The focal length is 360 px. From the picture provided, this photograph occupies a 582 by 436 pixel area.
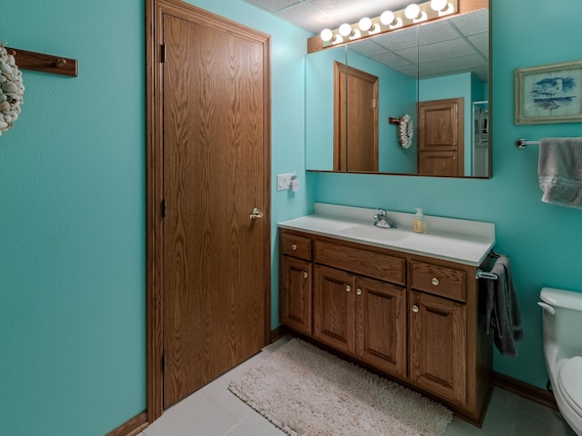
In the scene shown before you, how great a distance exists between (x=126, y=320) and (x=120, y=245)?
37 cm

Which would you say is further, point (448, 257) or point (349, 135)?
point (349, 135)

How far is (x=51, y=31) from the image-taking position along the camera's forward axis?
1384 millimetres

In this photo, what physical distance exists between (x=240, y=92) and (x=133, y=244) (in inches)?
42.9

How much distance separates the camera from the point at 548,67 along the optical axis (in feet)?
5.98

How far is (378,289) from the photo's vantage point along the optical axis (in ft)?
6.76

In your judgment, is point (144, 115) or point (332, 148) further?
point (332, 148)

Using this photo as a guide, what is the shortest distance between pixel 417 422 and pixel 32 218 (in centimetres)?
200

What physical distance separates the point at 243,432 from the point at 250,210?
1.24 meters

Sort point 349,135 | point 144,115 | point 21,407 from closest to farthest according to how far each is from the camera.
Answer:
point 21,407 → point 144,115 → point 349,135

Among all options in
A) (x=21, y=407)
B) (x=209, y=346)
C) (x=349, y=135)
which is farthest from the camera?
(x=349, y=135)

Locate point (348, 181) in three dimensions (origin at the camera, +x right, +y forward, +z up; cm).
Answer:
(43, 272, 27)

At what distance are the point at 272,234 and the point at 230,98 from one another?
94 cm

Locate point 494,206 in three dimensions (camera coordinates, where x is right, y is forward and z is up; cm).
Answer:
(116, 208, 7)

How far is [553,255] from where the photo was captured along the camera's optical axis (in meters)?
1.92

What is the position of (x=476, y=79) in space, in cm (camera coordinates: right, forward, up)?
(102, 200, 76)

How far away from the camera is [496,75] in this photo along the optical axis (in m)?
1.99

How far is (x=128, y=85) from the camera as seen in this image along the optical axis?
5.41ft

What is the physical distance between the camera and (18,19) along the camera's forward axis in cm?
130

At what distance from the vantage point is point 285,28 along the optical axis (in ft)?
8.15

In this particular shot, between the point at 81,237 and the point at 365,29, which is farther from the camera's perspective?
the point at 365,29

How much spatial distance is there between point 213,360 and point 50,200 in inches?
50.6

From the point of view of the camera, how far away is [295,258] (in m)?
2.48
